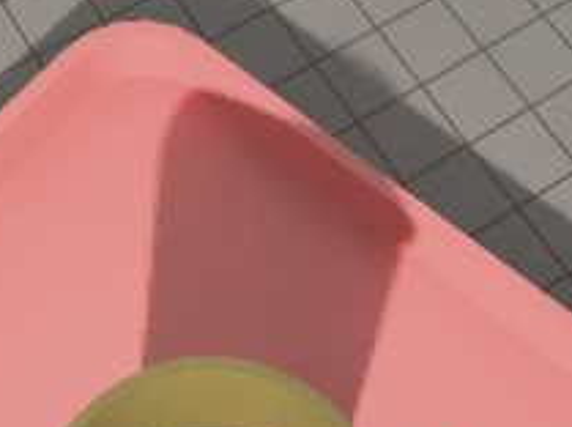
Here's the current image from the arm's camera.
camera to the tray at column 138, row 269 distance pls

30.3 cm

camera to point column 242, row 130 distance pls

32.2 cm

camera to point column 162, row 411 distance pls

22.6 cm

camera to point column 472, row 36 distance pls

34.2 cm

